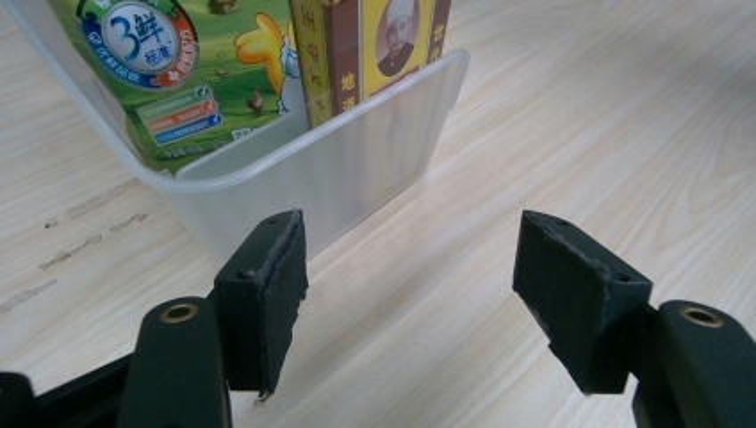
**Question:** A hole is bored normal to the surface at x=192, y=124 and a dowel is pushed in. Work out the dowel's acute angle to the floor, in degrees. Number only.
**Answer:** 8

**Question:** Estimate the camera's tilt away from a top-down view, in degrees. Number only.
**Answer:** 35

